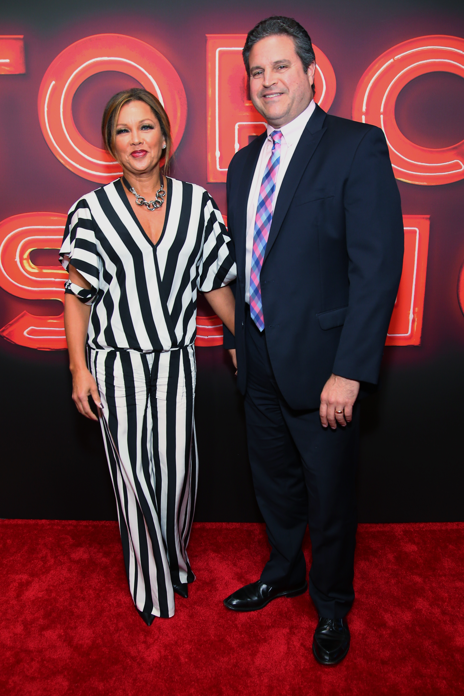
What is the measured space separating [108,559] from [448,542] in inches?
58.6

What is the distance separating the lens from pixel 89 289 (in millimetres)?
1650

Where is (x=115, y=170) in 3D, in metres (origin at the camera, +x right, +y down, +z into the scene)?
(-0.47, -0.73, 2.04)

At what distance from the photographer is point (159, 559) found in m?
1.79

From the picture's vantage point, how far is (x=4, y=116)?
200 centimetres

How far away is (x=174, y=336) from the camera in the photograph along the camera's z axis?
1.69 m

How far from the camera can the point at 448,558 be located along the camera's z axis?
2.11 meters

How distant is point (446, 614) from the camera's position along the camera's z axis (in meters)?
1.80

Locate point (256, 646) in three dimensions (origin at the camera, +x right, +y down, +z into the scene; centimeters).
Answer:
(8, 100, 168)

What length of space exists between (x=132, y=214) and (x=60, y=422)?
1122mm

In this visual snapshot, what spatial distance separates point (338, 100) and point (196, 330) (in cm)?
106

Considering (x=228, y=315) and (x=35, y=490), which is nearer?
(x=228, y=315)

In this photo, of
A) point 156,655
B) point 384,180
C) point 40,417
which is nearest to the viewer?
point 384,180

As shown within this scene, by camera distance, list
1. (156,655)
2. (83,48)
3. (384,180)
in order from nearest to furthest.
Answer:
(384,180) → (156,655) → (83,48)

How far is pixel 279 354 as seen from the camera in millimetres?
1541

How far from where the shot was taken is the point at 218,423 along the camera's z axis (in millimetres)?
2256

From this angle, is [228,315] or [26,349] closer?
[228,315]

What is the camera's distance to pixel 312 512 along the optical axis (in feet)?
5.51

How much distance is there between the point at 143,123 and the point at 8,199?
815mm

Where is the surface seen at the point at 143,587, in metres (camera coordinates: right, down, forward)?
(-0.32, 0.87, 1.81)

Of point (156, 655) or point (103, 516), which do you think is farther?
point (103, 516)

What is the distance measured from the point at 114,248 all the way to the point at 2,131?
2.93 ft

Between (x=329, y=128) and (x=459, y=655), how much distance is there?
1.73 metres
